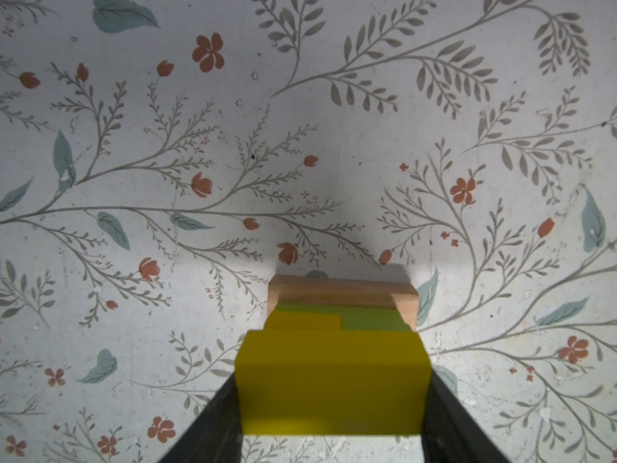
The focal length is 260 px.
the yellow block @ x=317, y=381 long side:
61 mm
